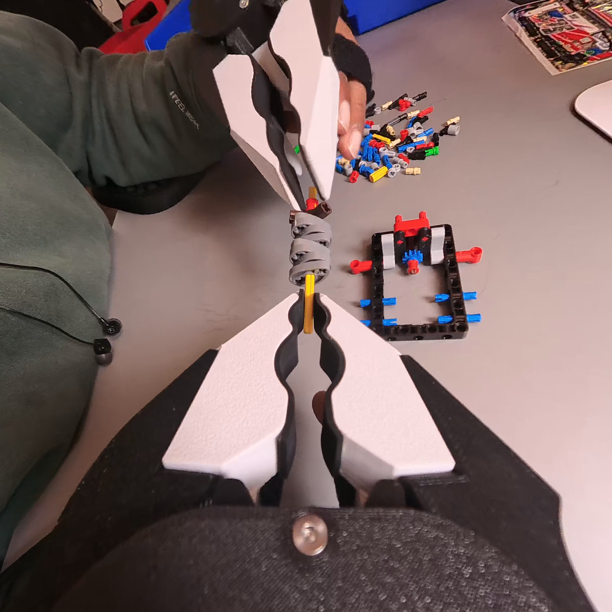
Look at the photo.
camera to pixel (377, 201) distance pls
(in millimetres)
Somewhere near 269 mm.
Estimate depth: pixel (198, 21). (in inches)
Close to 7.4 in.
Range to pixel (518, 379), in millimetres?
Estimated at 158 mm.
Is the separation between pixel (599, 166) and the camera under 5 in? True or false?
false
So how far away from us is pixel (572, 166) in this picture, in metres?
Close to 0.228 m.
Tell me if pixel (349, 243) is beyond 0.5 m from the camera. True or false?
false
